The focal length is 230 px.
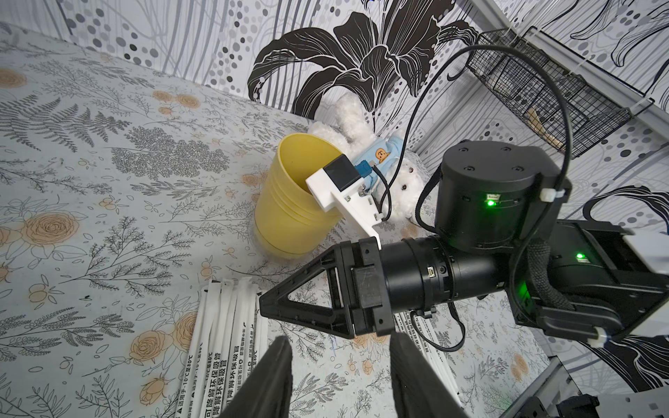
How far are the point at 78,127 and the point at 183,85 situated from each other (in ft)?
0.675

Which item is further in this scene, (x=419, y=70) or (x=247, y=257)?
(x=419, y=70)

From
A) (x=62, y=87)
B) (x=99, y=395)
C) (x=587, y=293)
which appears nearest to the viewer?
(x=587, y=293)

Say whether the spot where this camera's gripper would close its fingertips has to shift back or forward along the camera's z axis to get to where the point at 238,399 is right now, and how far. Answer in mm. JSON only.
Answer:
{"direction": "back", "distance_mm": 34}

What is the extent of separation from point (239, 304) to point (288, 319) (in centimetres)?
14.3

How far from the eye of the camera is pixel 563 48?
61.7 cm

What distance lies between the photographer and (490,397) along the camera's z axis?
419 mm

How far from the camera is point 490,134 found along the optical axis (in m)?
0.777

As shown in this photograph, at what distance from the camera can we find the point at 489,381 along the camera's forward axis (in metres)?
0.437

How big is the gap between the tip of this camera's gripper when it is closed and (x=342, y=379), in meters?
0.267

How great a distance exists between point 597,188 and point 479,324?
0.434 metres

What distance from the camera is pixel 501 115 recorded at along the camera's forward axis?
2.478 feet

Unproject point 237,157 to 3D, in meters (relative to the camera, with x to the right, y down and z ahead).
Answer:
(-0.189, -0.092, 0.440)

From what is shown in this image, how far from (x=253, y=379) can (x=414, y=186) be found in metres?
0.510

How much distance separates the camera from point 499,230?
0.514 feet

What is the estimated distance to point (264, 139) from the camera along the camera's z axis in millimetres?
507

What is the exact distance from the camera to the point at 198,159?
39.6 centimetres

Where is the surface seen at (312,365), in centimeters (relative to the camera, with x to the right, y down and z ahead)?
(-3.4, 18.6, 30.1)

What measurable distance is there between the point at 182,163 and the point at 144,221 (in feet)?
0.362

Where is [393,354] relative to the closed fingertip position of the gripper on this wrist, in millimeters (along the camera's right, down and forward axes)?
(21, 2, -4)

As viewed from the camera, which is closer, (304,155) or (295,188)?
(295,188)

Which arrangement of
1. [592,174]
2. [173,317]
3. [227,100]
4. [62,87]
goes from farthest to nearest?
[592,174]
[227,100]
[62,87]
[173,317]

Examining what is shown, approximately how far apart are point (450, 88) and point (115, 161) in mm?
893

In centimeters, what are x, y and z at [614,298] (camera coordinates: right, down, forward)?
(17.8, 5.3, 15.2)

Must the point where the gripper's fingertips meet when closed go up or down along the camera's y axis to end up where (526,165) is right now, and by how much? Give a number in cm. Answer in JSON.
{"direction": "up", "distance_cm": 7.6}

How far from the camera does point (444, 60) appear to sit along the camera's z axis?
2.330ft

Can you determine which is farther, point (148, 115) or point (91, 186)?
point (148, 115)
